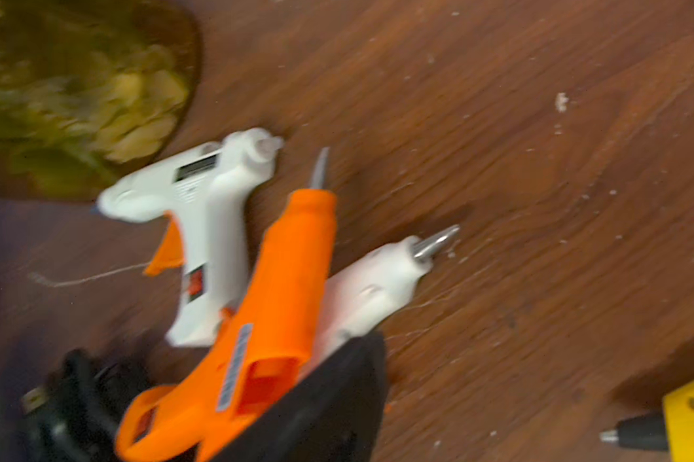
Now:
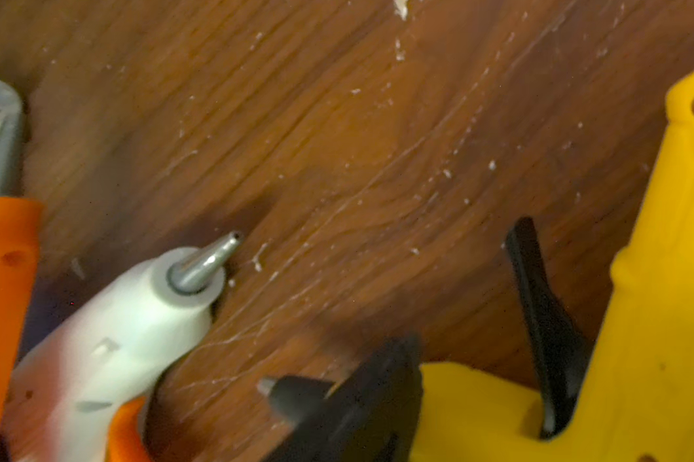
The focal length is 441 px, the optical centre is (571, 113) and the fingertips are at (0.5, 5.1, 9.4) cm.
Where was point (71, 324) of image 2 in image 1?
[340, 277]
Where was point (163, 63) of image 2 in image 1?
[393, 129]
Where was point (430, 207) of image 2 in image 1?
[574, 215]
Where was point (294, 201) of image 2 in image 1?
[482, 213]
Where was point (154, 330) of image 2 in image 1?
[401, 282]
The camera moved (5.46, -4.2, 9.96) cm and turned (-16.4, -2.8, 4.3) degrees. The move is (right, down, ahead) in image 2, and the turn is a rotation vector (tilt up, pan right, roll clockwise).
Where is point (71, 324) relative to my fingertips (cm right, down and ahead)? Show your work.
Same point in image 1: (340, 277)
Lens distortion: small
Without the rotation = (340, 277) rotated by (16.4, 2.8, -4.3) degrees = (388, 156)
Shift in x = 388 − 71 = 317 px
Pixels from centre = 388 − 571 = -183 px
Depth = (focal length × move right − pixels from centre × move ahead) / shift = (441 × 5.46 − (-183) × 9.96) / 317 = (2407.86 − (-1822.68)) / 317 = 4230.54 / 317 = 13.3 cm
Right of the camera ≈ -15.2 cm
Down from the camera ≈ 6.0 cm
Offset = (right, down, depth) − fingertips = (-15.2, 6.0, 13.3) − (0.5, 5.1, 9.4) = (-15.7, 0.9, 3.9) cm
Between the fingers? no
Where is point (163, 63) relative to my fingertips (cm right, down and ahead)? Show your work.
Same point in image 1: (393, 129)
Lens distortion: small
Without the rotation = (393, 129) rotated by (16.4, 2.8, -4.3) degrees = (410, 14)
Shift in x = 410 − 163 = 247 px
Pixels from centre = 410 − 571 = -161 px
Depth = (focal length × move right − pixels from centre × move ahead) / shift = (441 × 5.46 − (-161) × 9.96) / 247 = (2407.86 − (-1603.56)) / 247 = 4011.42 / 247 = 16.2 cm
Right of the camera ≈ -15.1 cm
Down from the camera ≈ -1.7 cm
Offset = (right, down, depth) − fingertips = (-15.1, -1.7, 16.2) − (0.5, 5.1, 9.4) = (-15.6, -6.8, 6.8) cm
Between the fingers? no
